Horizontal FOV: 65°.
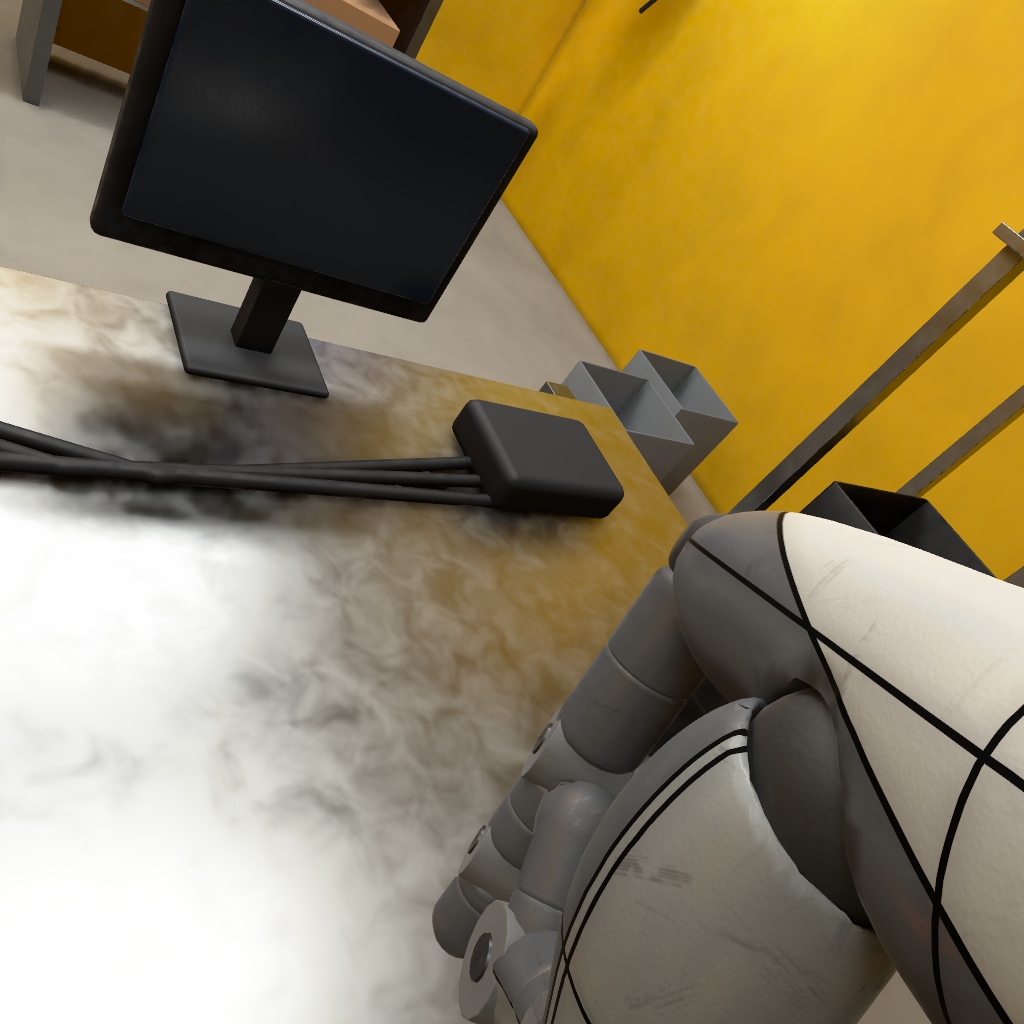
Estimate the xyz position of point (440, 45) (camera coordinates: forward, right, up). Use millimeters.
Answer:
(4455, -400, 2609)

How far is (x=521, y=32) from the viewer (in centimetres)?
457.6

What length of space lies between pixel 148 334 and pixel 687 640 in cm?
116.4

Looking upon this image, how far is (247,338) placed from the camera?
46.45 inches

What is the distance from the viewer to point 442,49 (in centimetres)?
447.7

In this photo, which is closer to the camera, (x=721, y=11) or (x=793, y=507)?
(x=793, y=507)

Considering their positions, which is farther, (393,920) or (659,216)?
(659,216)

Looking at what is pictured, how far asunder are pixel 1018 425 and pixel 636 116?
2.563m

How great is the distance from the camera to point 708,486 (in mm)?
3703

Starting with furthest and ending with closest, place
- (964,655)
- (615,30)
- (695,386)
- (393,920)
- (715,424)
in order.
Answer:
(615,30) > (695,386) > (715,424) > (393,920) > (964,655)

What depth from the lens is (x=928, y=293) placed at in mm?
3011

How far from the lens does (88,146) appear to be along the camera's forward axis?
284.0 cm

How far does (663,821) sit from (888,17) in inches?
158.04

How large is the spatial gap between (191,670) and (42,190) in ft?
7.816

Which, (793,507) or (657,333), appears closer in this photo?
(793,507)

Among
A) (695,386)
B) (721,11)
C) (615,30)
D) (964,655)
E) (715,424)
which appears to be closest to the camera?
(964,655)

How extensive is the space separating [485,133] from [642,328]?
3.124 m

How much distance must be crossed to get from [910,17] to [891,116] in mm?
382

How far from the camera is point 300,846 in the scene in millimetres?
748

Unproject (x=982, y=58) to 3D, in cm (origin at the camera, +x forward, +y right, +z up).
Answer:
(292.6, 172.8, 166.6)

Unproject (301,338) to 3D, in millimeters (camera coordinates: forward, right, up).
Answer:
(1293, -342, 282)

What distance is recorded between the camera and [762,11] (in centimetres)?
366.7

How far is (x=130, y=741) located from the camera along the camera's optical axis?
72.7 centimetres
